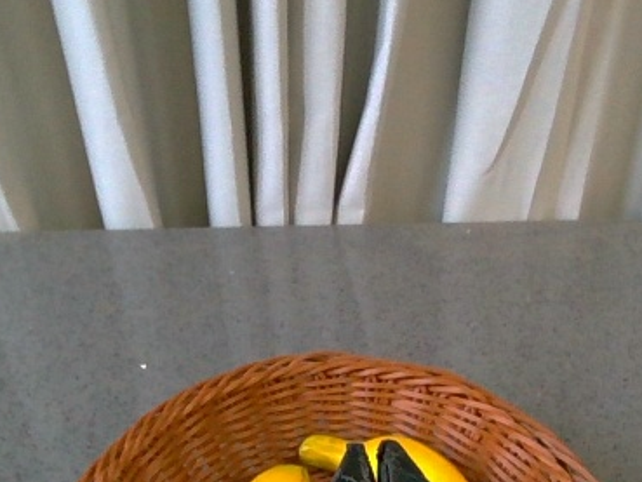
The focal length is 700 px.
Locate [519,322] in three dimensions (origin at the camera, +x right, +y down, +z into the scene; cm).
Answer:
(14.6, 6.0, 50.6)

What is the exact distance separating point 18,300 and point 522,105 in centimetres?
42.9

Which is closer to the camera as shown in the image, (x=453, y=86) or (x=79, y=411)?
(x=79, y=411)

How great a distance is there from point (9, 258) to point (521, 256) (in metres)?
0.441

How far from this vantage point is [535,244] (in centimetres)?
60.8

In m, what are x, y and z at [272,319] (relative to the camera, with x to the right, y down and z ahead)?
(-0.036, 0.059, 0.516)

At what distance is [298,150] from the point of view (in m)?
0.605

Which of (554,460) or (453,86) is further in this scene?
(453,86)

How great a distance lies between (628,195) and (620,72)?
0.128 m

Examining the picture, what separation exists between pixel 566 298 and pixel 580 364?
0.082 metres

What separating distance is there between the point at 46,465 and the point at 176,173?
12.62 inches

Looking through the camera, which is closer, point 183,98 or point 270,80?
point 270,80

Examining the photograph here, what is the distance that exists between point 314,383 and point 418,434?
59mm

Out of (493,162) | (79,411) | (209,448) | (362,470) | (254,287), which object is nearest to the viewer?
(362,470)

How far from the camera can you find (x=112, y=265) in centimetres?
58.6

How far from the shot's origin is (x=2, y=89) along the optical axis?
1.964 ft

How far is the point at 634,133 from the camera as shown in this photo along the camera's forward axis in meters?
0.614

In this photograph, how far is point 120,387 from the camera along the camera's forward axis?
45.0 cm

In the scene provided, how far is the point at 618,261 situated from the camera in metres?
0.579

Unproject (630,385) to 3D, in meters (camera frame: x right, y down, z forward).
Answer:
(0.201, 0.094, 0.441)

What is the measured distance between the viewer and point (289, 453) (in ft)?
1.178

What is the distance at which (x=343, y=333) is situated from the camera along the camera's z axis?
0.499 m

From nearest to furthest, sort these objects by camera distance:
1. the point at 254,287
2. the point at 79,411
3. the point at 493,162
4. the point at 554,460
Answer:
the point at 554,460, the point at 79,411, the point at 254,287, the point at 493,162
